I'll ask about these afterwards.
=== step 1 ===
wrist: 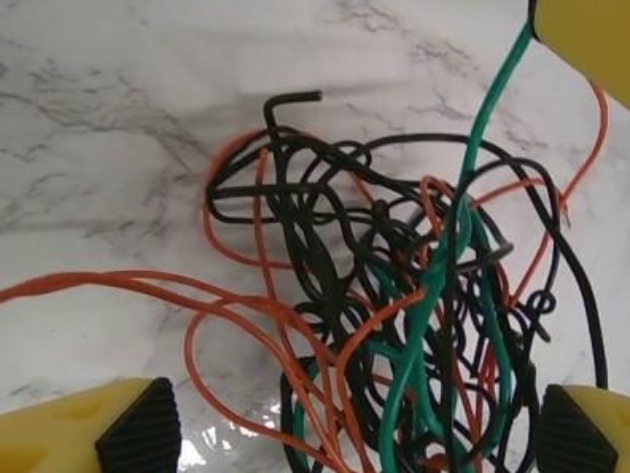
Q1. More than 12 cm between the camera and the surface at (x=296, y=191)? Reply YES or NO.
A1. YES

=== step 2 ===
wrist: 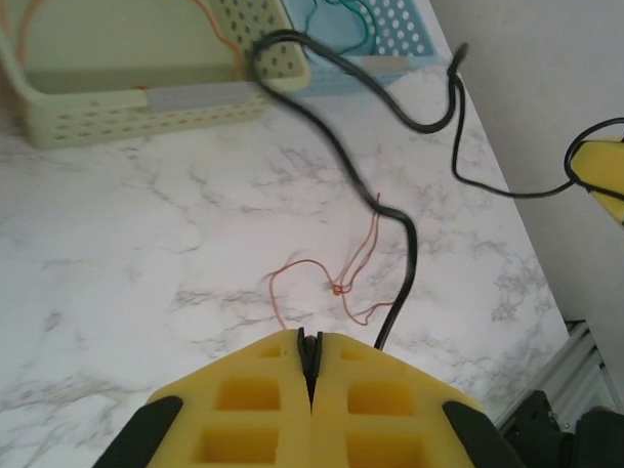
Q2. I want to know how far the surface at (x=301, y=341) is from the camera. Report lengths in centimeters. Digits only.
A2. 8.5

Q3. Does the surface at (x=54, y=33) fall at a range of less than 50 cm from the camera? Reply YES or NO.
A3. YES

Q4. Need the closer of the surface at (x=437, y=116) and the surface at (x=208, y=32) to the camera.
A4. surface at (x=208, y=32)

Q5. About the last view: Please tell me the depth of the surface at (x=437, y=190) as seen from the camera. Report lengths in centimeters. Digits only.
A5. 53.2

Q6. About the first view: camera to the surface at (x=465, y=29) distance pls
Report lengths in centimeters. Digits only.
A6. 23.9

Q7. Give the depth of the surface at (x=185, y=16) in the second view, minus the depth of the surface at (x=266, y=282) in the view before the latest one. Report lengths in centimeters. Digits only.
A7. 18.3

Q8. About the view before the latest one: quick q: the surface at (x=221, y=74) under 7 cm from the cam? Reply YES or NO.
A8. NO

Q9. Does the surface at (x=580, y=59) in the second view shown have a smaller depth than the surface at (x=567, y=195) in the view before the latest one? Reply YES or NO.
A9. NO

